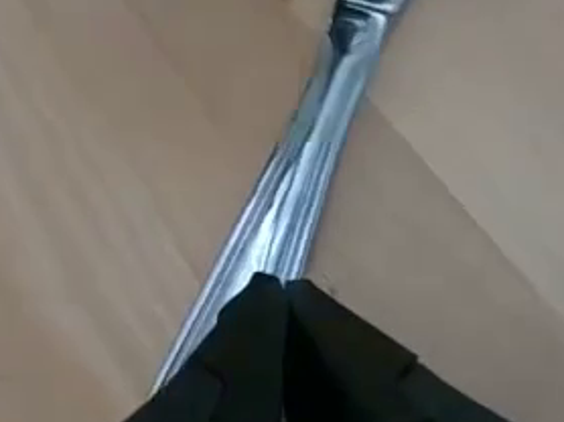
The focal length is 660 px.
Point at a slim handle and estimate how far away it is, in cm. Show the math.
Position in the image: (268, 244)
Opposite edges: (253, 194), (317, 226)
Size in pixels = √((317 - 253)² + (226 - 194)²) = 72 px
Physical size ≈ 1.2 cm
Depth = focal length × physical size / size in pixels = 660 × 1.2 / 72 = 11.0 cm
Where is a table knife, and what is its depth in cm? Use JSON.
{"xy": [345, 61], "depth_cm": 11.7}
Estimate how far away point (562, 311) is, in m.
0.097
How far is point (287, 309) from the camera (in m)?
0.091
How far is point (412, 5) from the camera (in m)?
0.120
